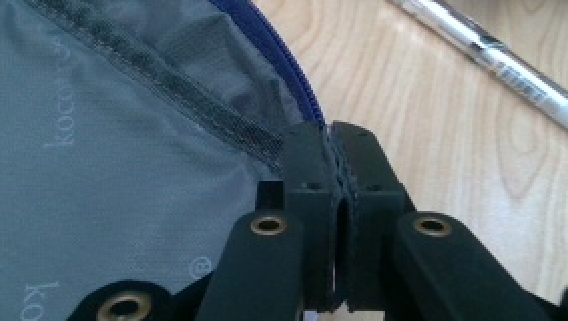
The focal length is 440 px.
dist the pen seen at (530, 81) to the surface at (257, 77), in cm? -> A string stretched from the pen seen at (530, 81) to the surface at (257, 77) would measure 10.7 cm.
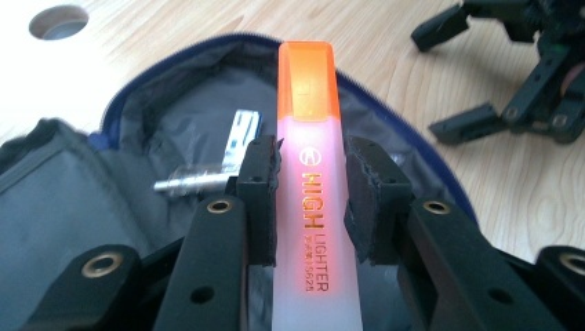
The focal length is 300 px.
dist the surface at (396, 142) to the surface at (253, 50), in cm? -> A string stretched from the surface at (396, 142) to the surface at (253, 50) would measure 11.3 cm.
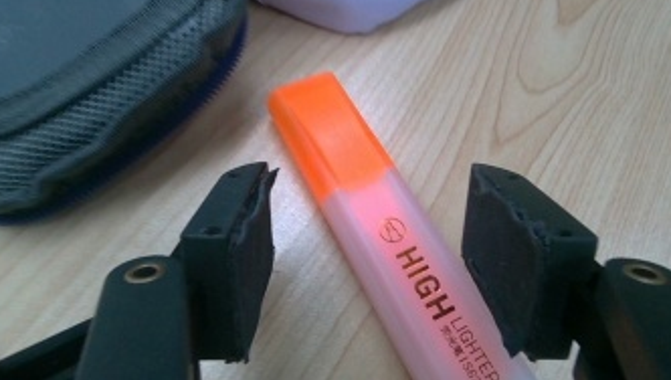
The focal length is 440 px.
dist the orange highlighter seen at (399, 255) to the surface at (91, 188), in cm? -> A string stretched from the orange highlighter seen at (399, 255) to the surface at (91, 188) would measure 8.4 cm.
